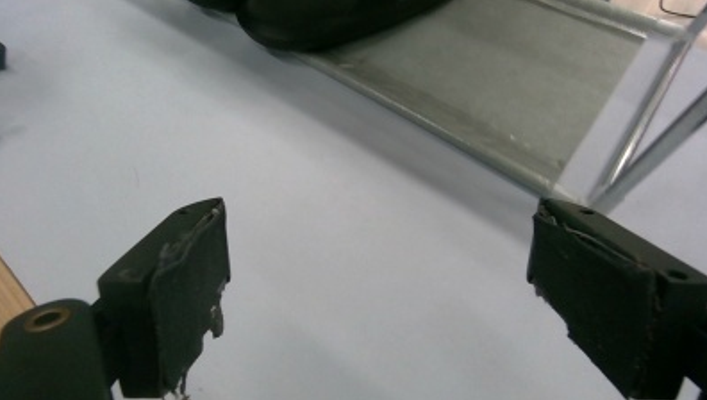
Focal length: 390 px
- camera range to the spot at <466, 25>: 36.2 cm
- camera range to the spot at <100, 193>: 24.4 cm
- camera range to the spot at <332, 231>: 23.5 cm
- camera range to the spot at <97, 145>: 26.7 cm
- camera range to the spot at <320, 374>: 19.0 cm
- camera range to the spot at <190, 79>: 30.9 cm
